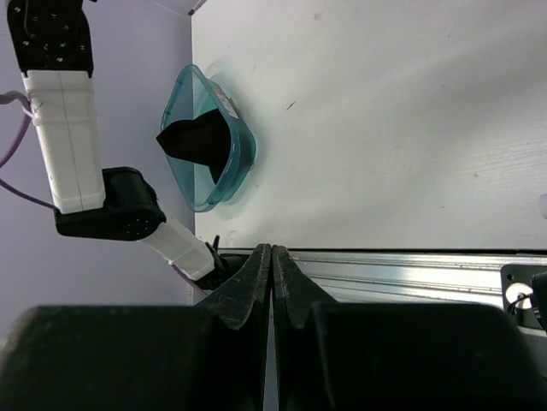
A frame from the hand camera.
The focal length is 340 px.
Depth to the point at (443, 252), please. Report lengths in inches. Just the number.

17.9

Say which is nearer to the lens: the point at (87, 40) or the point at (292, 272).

point at (292, 272)

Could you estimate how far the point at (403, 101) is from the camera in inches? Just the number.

19.6

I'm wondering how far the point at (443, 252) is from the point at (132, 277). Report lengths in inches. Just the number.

29.6

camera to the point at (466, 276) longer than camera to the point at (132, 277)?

No.

